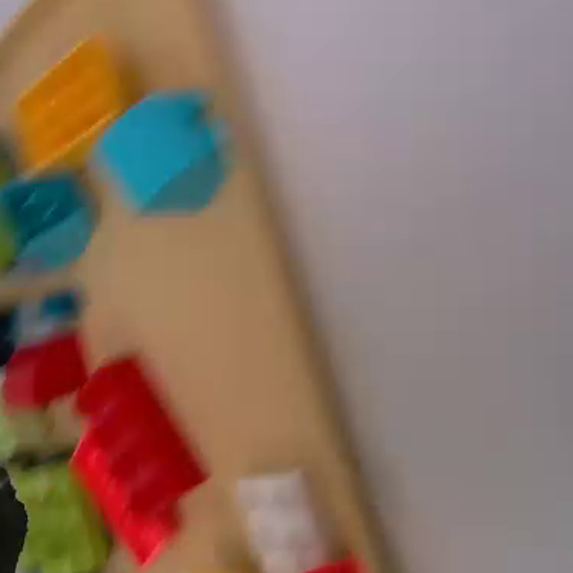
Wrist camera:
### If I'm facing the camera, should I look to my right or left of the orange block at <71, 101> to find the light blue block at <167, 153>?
left

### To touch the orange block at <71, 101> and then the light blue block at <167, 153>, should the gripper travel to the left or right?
right

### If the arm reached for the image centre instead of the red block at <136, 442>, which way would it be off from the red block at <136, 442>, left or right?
right

